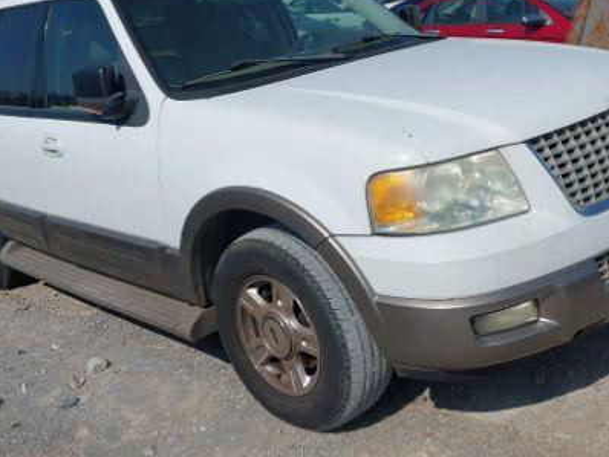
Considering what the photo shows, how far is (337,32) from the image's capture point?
4.15 meters

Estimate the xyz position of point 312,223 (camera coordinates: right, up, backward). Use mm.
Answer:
(30, 17, -2939)

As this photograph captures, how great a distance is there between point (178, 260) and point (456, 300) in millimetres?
1410

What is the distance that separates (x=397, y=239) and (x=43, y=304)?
339 centimetres

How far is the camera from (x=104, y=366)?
4.35 m

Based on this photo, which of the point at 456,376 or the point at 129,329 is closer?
the point at 456,376

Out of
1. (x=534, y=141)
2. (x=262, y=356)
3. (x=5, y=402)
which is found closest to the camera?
(x=534, y=141)

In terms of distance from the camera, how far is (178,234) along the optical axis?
3.59m

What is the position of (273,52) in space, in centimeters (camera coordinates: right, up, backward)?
(-15, 84, -386)

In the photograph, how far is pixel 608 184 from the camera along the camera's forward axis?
299cm

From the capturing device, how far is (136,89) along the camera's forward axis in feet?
11.9

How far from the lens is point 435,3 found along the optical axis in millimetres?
11291

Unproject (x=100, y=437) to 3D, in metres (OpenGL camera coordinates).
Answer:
(-0.92, -0.94, -3.68)

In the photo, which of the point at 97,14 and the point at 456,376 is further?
the point at 97,14

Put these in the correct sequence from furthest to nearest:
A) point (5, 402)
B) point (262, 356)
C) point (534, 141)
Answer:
1. point (5, 402)
2. point (262, 356)
3. point (534, 141)

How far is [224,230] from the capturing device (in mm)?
3531

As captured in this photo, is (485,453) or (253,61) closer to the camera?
(485,453)

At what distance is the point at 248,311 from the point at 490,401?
3.63 ft

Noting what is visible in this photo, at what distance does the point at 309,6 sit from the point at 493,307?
2.23 metres

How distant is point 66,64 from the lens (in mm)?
4183

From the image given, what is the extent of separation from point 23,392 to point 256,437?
1.44 m

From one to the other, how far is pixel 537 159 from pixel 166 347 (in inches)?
96.5

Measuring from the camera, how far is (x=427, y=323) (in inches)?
109
